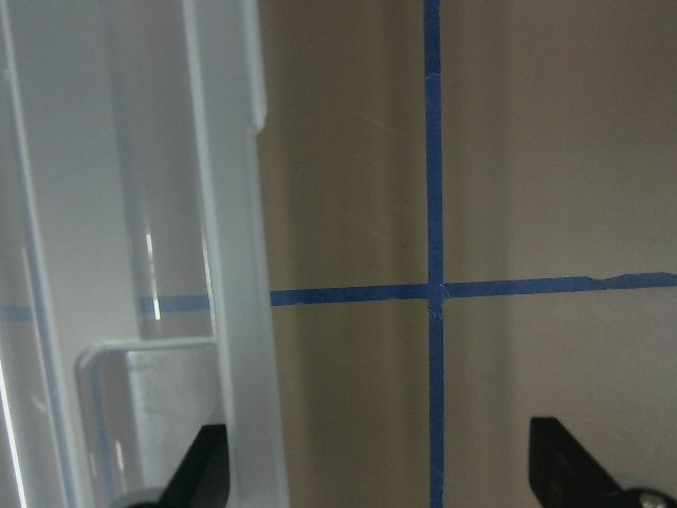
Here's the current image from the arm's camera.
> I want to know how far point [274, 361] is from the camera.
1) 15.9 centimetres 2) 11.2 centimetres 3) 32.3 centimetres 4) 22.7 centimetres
3
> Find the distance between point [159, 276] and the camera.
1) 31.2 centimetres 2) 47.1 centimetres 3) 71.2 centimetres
1
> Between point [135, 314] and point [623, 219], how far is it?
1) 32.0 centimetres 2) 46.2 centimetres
1
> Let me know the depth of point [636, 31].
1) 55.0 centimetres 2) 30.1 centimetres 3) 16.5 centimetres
2
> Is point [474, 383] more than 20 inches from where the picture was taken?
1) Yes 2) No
2
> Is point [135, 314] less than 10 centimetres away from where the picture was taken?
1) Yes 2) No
2
